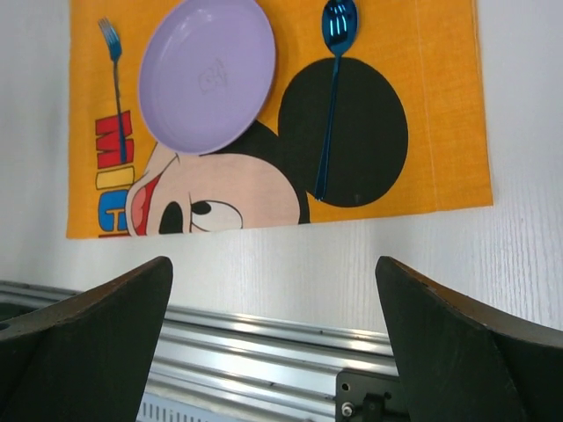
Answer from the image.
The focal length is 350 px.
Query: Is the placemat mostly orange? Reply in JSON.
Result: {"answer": "yes"}
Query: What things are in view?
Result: A purple plate, a blue fork, a blue spoon, an orange cartoon placemat, a white table, metal rails and two dark gripper fingers.
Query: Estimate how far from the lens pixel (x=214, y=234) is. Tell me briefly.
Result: The distance from the camera to pixel (x=214, y=234) is 422 mm.
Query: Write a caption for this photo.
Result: A robot gripper hovers near a cartoon placemat set with a plate and cutlery.
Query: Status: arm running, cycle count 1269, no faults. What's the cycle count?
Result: 1269 cycles
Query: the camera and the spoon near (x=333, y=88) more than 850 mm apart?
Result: no
